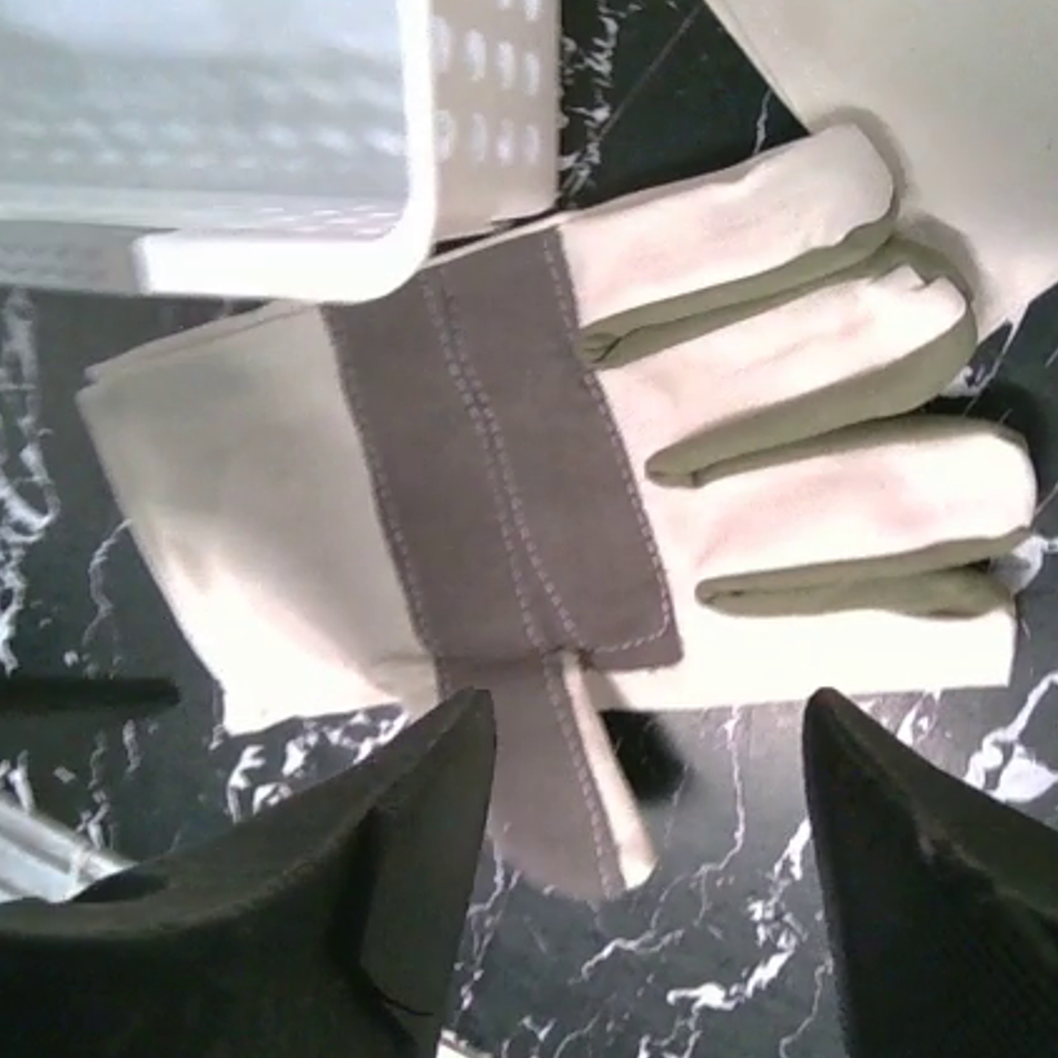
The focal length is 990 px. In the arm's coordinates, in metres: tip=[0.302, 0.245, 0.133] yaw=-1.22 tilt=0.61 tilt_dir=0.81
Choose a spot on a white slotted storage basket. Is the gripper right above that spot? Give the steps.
White slotted storage basket: at (189, 119)
Spot straight below the gripper: (785, 524)
Offset right in the image ~ -0.167 m
Offset up in the image ~ 0.100 m
Image right, in the arm's axes = (cos(yaw), sin(yaw)) = (cos(-1.22), sin(-1.22)) = (0.344, -0.939)
Image up, in the arm's axes = (-sin(yaw), cos(yaw)) = (0.939, 0.344)
Move = offset right * image right + offset up * image up = -0.167 * (0.344, -0.939) + 0.100 * (0.939, 0.344) = (0.036, 0.191) m
New position = tip + move = (0.302, 0.245) + (0.036, 0.191) = (0.338, 0.436) m
Length of the move = sqrt(0.036**2 + 0.191**2) = 0.194 m
Lined up (within 0.02 m)? 0.194 >= 0.02, so no
